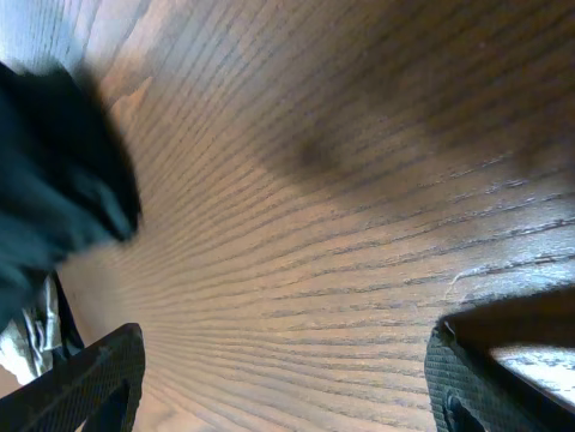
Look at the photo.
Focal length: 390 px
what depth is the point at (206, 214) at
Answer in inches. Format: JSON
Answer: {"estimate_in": 6.4}
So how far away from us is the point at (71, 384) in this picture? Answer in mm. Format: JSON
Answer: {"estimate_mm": 64}
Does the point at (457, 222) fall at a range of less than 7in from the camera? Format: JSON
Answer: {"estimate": true}
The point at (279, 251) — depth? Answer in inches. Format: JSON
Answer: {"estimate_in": 5.2}
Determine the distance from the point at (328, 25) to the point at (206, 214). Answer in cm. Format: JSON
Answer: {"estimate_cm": 9.5}
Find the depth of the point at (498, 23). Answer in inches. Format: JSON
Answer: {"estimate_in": 2.6}
